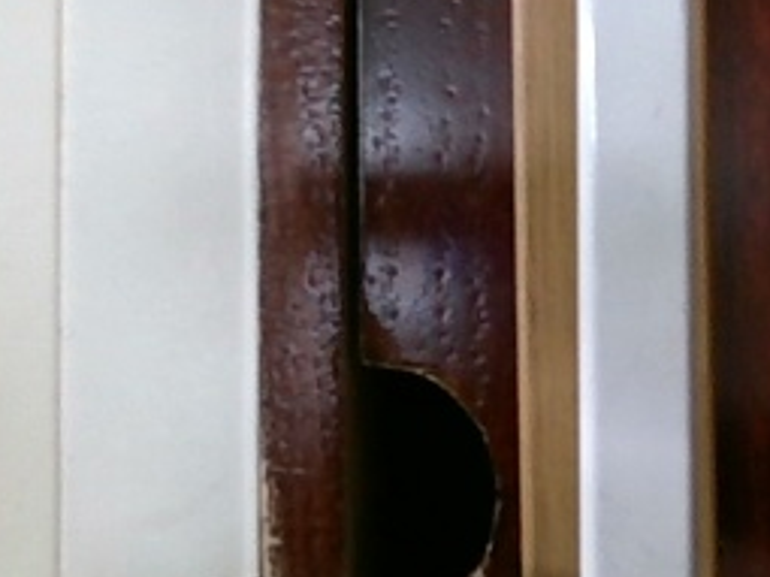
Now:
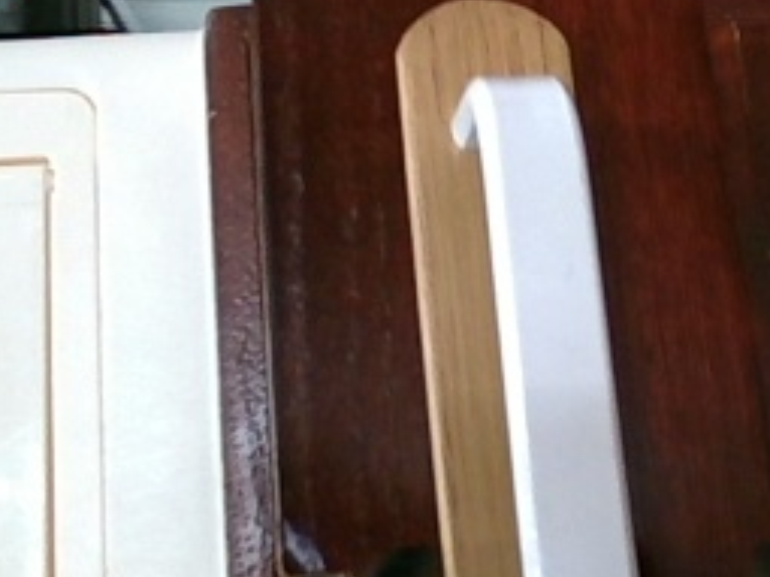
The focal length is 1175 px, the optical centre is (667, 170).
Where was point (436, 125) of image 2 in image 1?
moved
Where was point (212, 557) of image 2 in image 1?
[232, 328]
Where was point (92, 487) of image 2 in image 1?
[37, 190]
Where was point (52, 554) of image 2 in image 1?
out of view
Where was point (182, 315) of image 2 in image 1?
out of view
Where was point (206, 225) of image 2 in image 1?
out of view
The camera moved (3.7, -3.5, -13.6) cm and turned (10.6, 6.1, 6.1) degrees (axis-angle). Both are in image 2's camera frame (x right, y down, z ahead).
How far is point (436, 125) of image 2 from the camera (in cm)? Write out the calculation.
In image 1: it moved, so can't triangulate
Depth by eye ≈ 18.1 cm
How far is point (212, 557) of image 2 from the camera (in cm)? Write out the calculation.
In image 1: (232, 328)
Lens distortion: small
Without the rotation = (232, 328) rotated by (-10.6, -6.1, -6.1) degrees = (91, 629)
Disparity in x = 91 − 212 = -121 px
Pixels from centre = 91 − 667 = -576 px
Depth = (focal length × move right − pixels from centre × move ahead) ÷ disparity = (1175 × 3.7 − (-576) × (-13.6)) ÷ (-121) = (4347.5 − 7833.6) ÷ (-121) = -3486.1 ÷ (-121) = 28.8 cm
